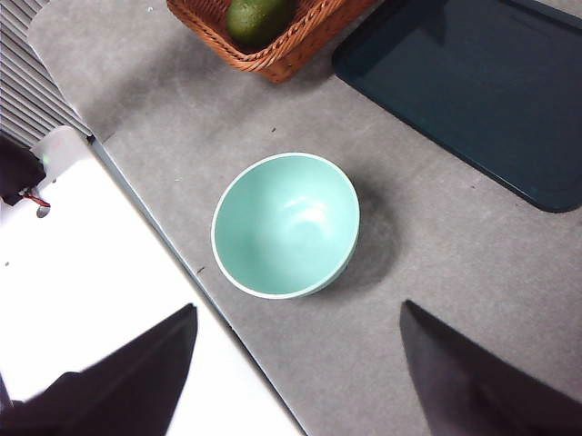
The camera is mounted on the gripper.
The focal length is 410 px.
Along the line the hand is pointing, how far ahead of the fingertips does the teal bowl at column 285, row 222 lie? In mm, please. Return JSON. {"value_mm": 237}
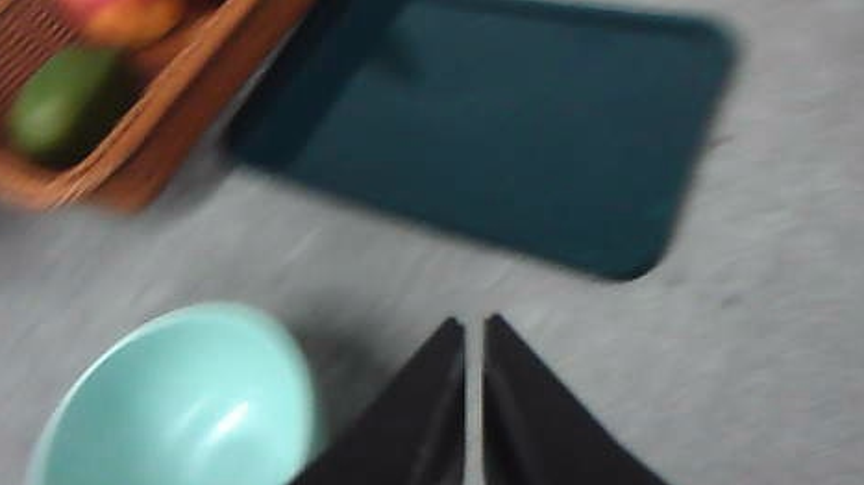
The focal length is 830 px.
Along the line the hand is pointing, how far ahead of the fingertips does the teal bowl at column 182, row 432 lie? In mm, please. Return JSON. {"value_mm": 204}
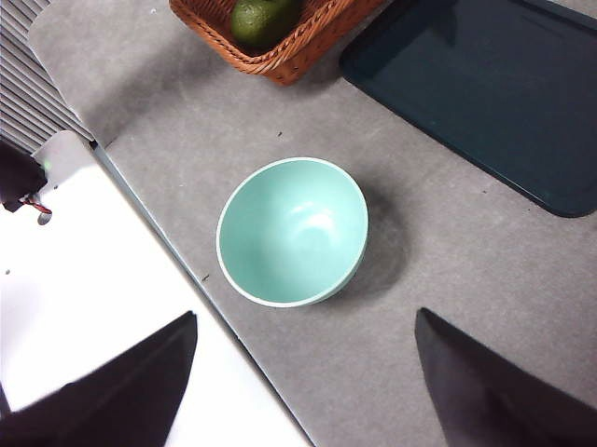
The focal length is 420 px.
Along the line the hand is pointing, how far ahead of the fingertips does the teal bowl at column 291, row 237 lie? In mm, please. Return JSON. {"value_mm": 233}
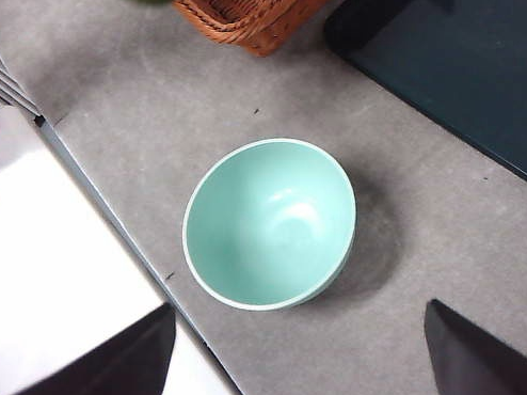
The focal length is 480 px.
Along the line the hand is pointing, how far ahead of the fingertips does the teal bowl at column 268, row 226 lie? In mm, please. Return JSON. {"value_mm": 233}
